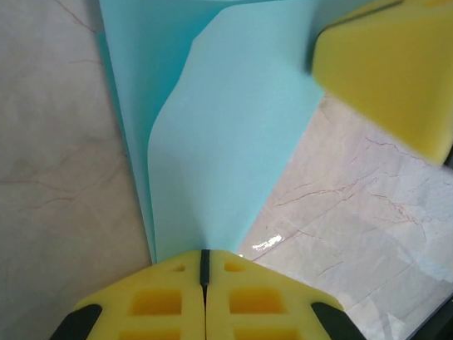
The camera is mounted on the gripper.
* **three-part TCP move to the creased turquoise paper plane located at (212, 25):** right 2 millimeters, up 64 millimeters and forward 9 millimeters
